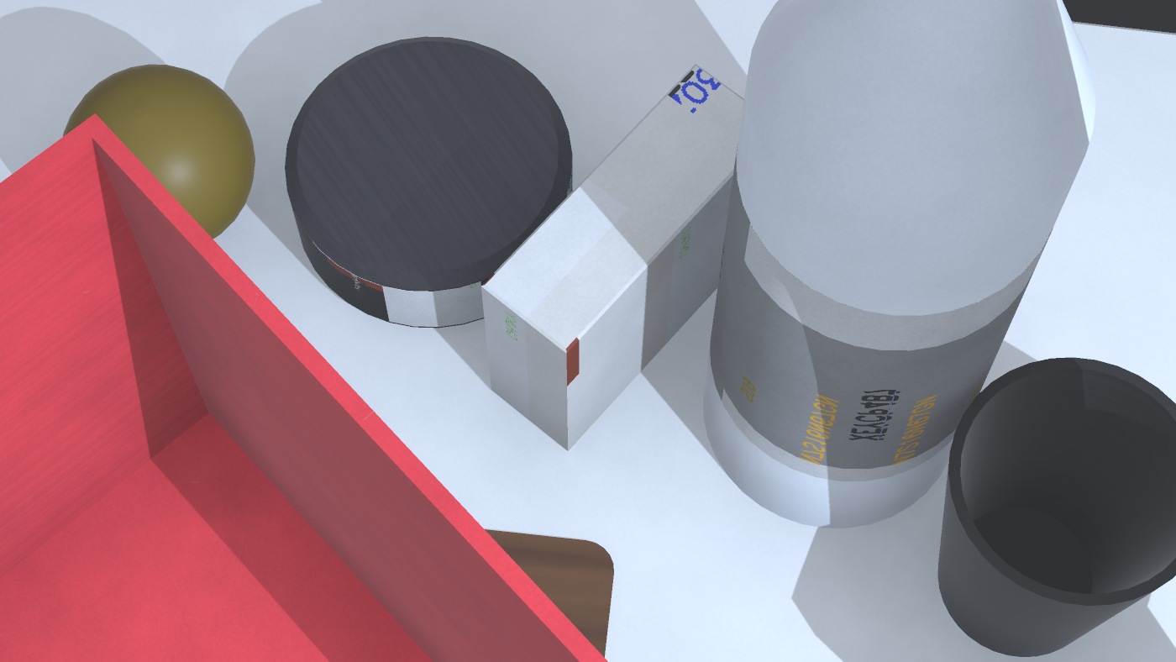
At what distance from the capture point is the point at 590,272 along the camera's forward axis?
577mm

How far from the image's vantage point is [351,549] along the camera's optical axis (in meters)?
0.589

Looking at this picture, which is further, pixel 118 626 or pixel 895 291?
pixel 118 626

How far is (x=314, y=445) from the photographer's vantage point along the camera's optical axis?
52.1 centimetres

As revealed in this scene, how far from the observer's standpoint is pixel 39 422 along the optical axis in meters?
0.565

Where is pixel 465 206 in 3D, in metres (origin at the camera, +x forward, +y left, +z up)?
(0.629, 0.036, 0.036)

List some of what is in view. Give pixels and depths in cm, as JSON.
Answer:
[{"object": "can", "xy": [424, 176], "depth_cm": 63.3}]

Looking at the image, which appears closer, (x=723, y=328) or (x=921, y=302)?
(x=921, y=302)

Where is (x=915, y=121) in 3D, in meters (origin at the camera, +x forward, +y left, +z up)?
(0.435, -0.066, 0.042)

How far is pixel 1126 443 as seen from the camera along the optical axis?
1.885 ft

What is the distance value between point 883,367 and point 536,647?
0.114 m

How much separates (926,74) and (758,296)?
0.343 feet

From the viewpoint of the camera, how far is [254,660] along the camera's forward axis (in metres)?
0.606

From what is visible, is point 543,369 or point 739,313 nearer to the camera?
point 739,313

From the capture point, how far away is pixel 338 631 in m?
0.610

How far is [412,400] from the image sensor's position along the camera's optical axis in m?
0.642

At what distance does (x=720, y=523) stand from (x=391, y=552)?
126 millimetres

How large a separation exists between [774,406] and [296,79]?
0.213 metres
